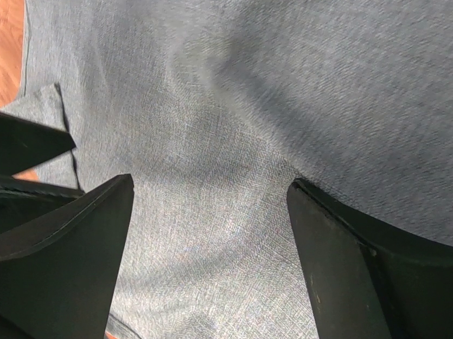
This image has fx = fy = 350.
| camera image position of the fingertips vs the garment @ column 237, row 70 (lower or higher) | lower |
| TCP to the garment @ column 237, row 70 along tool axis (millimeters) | 50 |
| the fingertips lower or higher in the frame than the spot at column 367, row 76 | lower |
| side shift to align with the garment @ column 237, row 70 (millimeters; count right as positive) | +11 |
